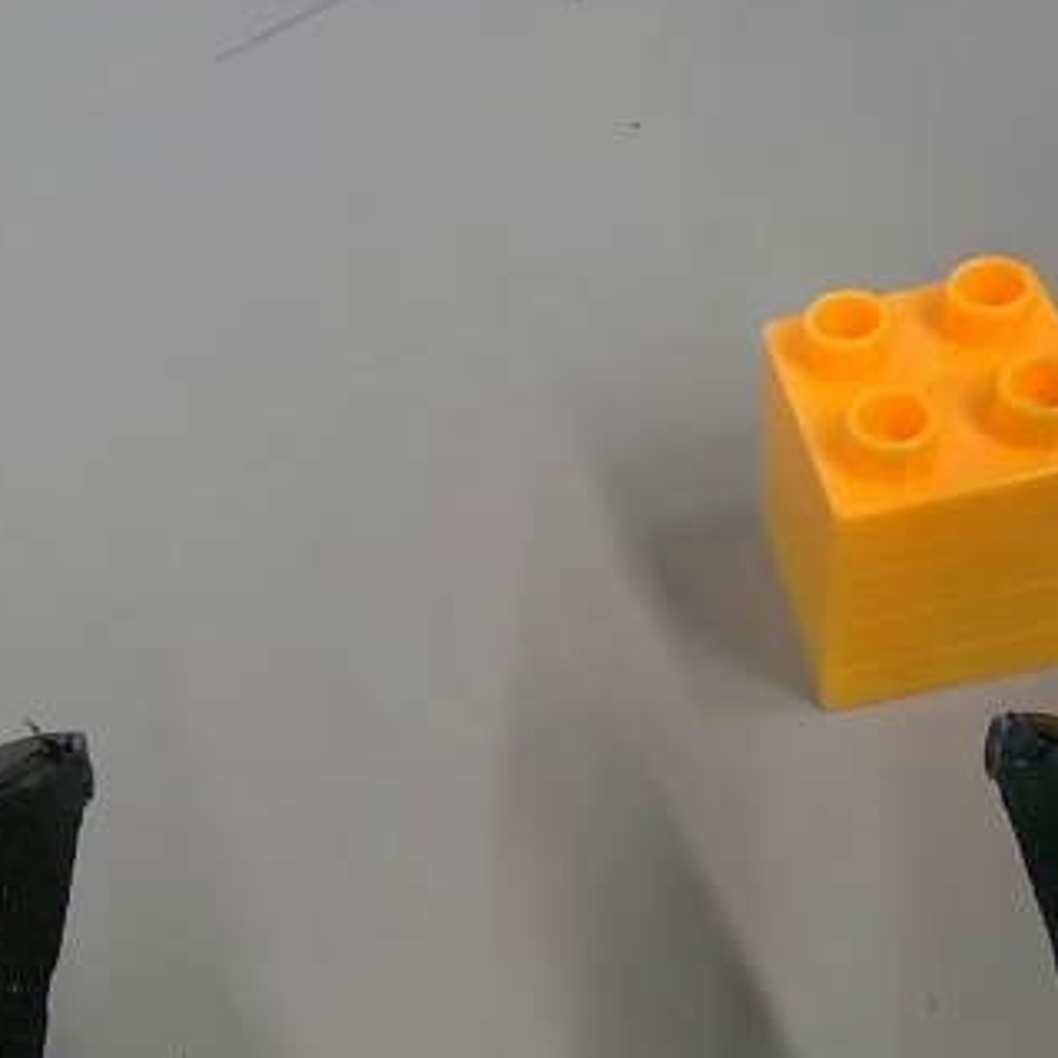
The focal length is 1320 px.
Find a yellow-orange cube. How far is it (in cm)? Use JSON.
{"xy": [946, 472], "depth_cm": 13.0}
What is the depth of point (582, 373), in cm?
19.2
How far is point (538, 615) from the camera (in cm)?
16.8
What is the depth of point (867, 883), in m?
0.138
